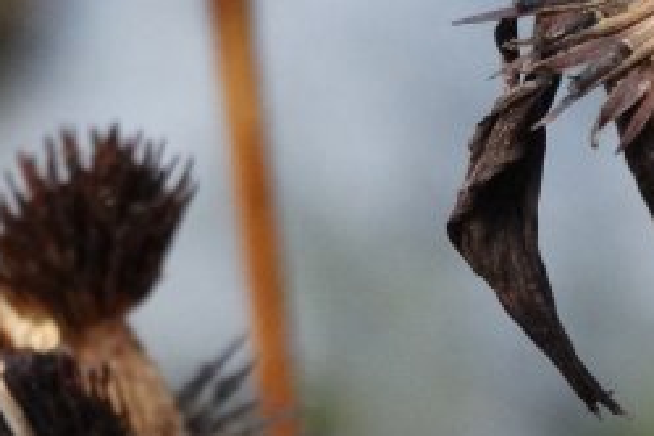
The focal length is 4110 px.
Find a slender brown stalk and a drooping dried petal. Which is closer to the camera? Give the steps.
Slender brown stalk: pixel (253, 169), depth ≈ 29.5 cm
Drooping dried petal: pixel (516, 219), depth ≈ 21.8 cm
Depths: 21.8 < 29.5
Closer: drooping dried petal
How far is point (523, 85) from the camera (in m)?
0.214
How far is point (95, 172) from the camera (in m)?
0.239
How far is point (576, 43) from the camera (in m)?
0.213
